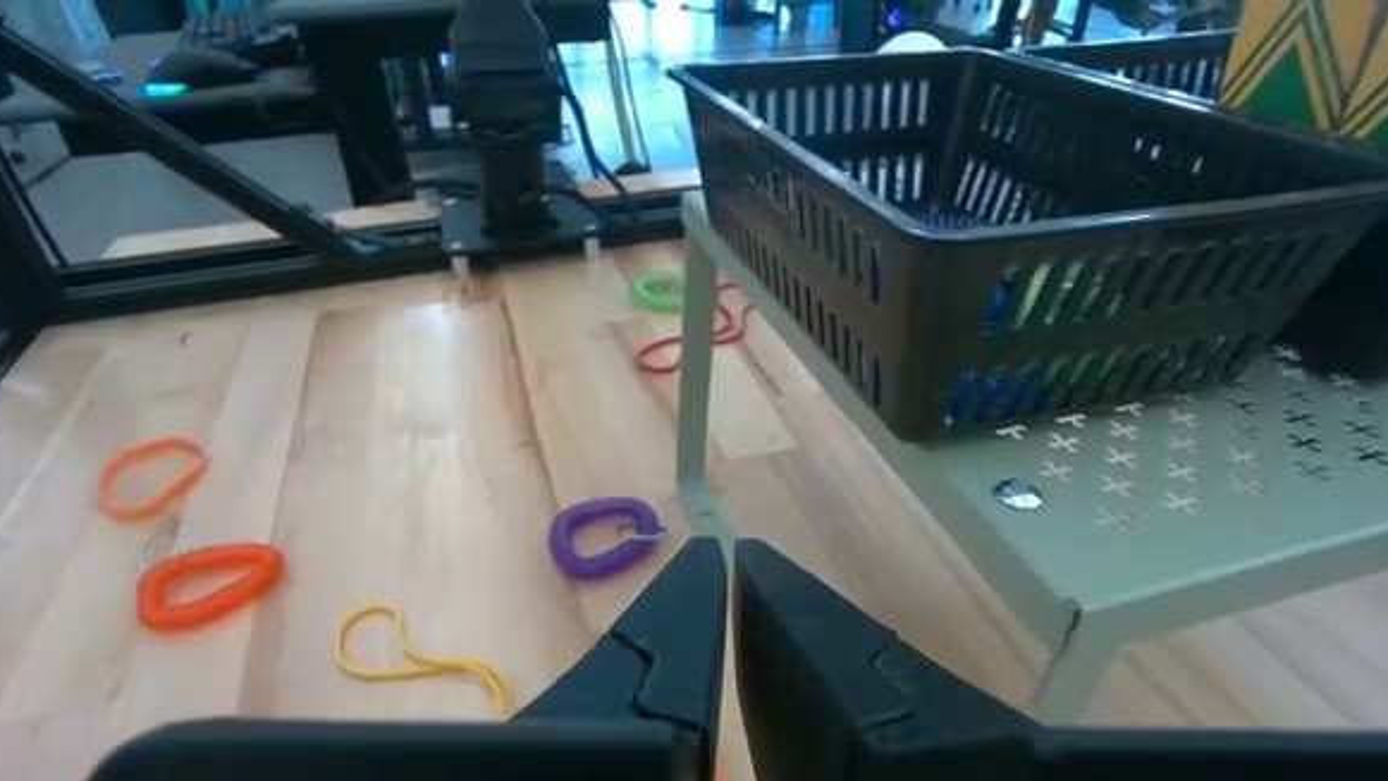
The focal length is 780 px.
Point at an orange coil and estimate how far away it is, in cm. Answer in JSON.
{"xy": [254, 560], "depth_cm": 35.8}
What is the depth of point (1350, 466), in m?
0.158
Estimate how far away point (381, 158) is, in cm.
104.3
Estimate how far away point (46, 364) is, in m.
0.523
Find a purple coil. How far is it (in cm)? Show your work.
Position in the image: (588, 569)
Edges: (556, 558), (654, 509)
Apparent size = √((654 - 556)² + (558 - 509)²) = 110 px
Actual size ≈ 5.3 cm
Depth = focal length · actual size / apparent size = 780 · 5.3 / 110 = 37.6 cm
